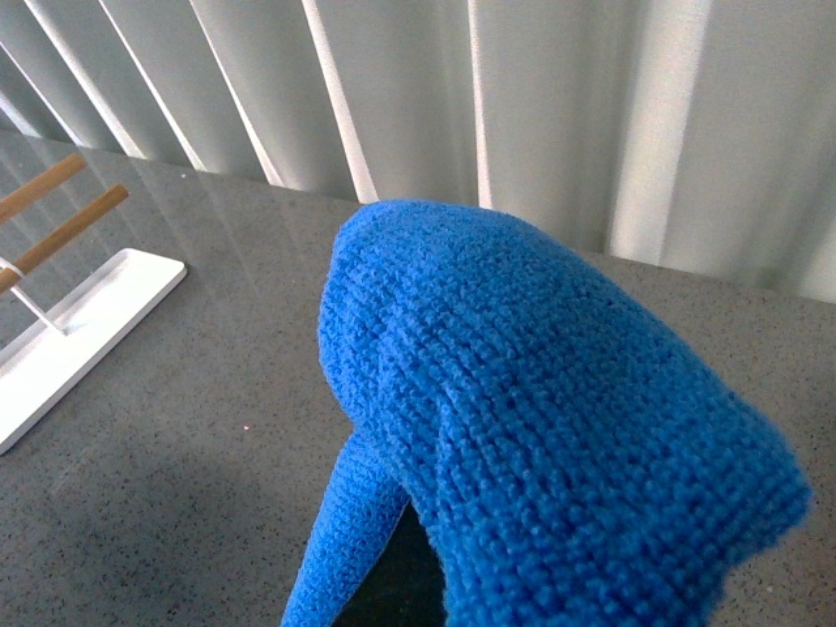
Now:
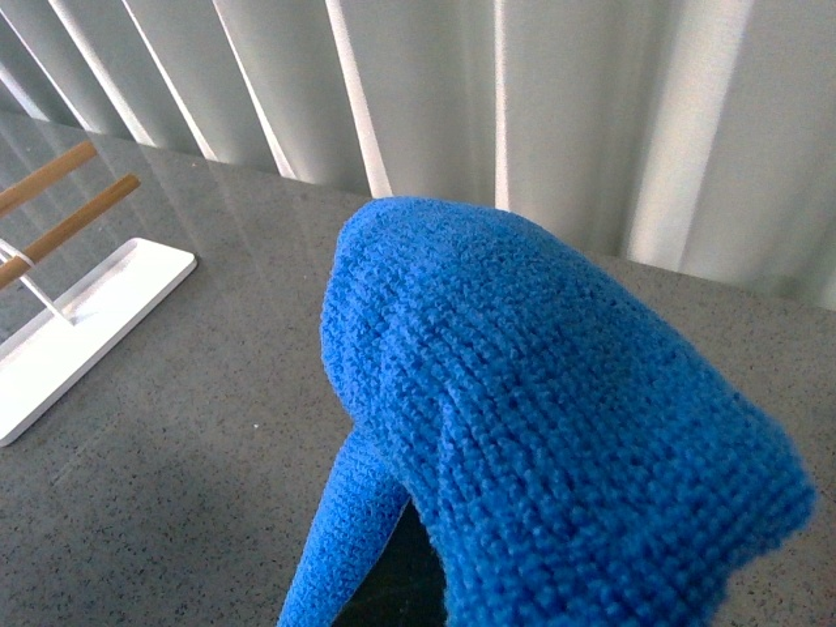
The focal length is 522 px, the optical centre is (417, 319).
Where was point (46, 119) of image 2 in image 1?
[38, 136]
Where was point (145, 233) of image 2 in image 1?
[137, 243]
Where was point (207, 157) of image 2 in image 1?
[196, 168]
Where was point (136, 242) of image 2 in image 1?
[127, 252]
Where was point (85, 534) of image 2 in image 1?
[78, 539]
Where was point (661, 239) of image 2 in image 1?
[641, 234]
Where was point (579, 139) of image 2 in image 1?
[557, 138]
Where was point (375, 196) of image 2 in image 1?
[363, 201]
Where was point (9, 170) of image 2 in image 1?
[2, 185]
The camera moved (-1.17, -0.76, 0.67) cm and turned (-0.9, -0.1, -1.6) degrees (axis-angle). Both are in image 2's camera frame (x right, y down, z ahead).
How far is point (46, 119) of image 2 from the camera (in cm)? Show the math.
Same point in image 1: (38, 136)
Lens distortion: small
Corrected for the turn = (38, 136) rotated by (0.9, 0.1, 1.6) degrees = (43, 116)
Shift in x = 43 - 46 = -3 px, too small to triangulate
Depth by eye ≈ 98.1 cm
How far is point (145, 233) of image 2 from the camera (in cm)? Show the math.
Same point in image 1: (137, 243)
Lens distortion: small
Corrected for the turn = (137, 243) rotated by (0.9, 0.1, 1.6) degrees = (140, 227)
Shift in y = 227 - 233 = -6 px, too small to triangulate
Depth by eye ≈ 65.8 cm
